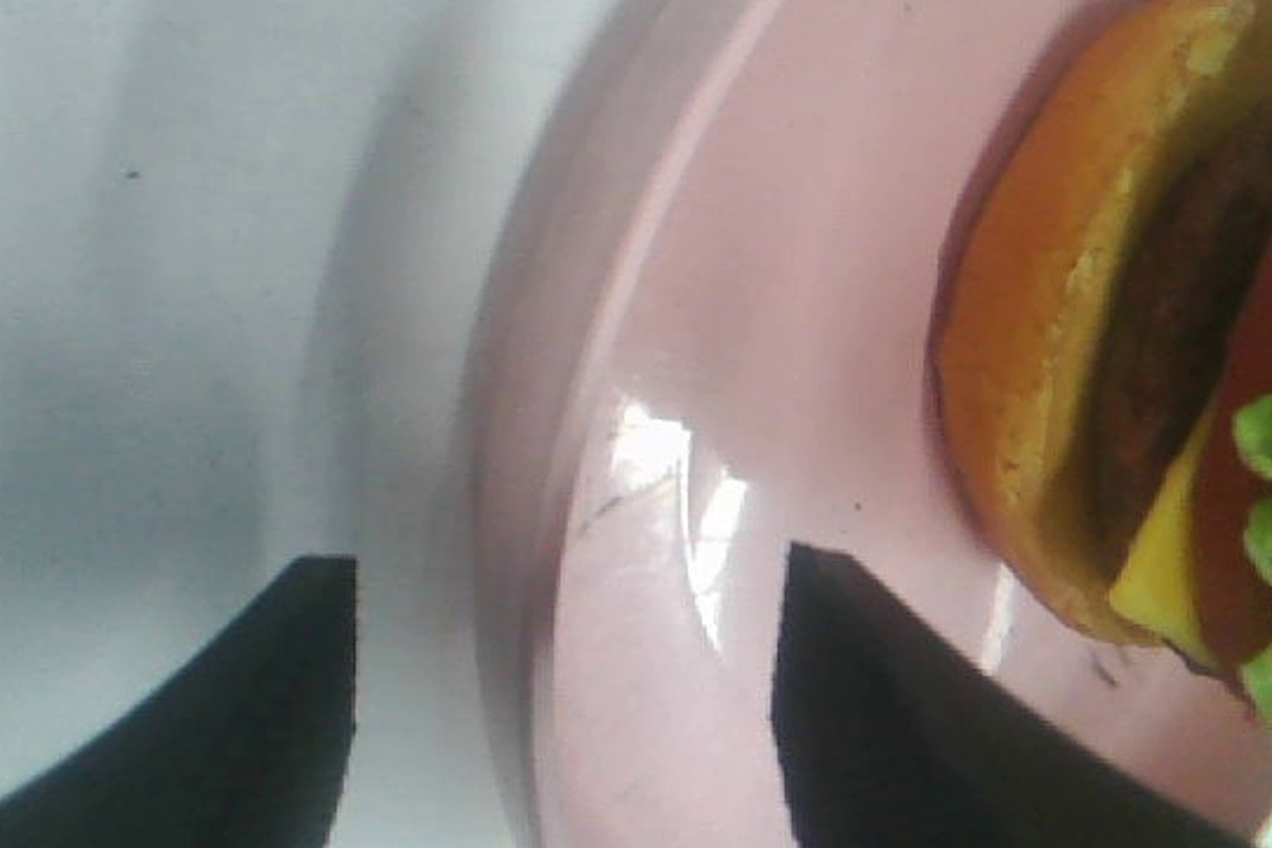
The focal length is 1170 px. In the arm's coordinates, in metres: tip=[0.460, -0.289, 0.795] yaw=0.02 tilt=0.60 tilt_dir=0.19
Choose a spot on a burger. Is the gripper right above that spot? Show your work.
Burger: at (1134, 354)
Where the gripper would land: (415, 524)
Offset right in the image ≈ 0.087 m
Offset up in the image ≈ 0.018 m
Image right, in the arm's axes = (cos(yaw), sin(yaw)) = (cos(0.02), sin(0.02)) = (1.000, 0.020)
Image up, in the arm's axes = (-sin(yaw), cos(yaw)) = (-0.020, 1.000)
Move = offset right × image right + offset up × image up = 0.087 × (1.000, 0.020) + 0.018 × (-0.020, 1.000) = (0.087, 0.020) m
Target = tip + move = (0.460, -0.289) + (0.087, 0.020) = (0.547, -0.269) m
Distance to move = √(0.087² + 0.020²) = 0.089 m
Lined up (within 0.02 m)? 0.089 ≥ 0.02, so no
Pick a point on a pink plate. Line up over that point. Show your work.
Pink plate: at (757, 283)
Where the gripper would land: (415, 524)
Offset right in the image ≈ 0.053 m
Offset up in the image ≈ 0.025 m
Image right, in the arm's axes = (cos(yaw), sin(yaw)) = (cos(0.02), sin(0.02)) = (1.000, 0.020)
Image up, in the arm's axes = (-sin(yaw), cos(yaw)) = (-0.020, 1.000)
Move = offset right × image right + offset up × image up = 0.053 × (1.000, 0.020) + 0.025 × (-0.020, 1.000) = (0.052, 0.026) m
Target = tip + move = (0.460, -0.289) + (0.052, 0.026) = (0.512, -0.263) m
Distance to move = √(0.052² + 0.026²) = 0.058 m
Lined up already (within 0.02 m)? 0.058 ≥ 0.02, so no
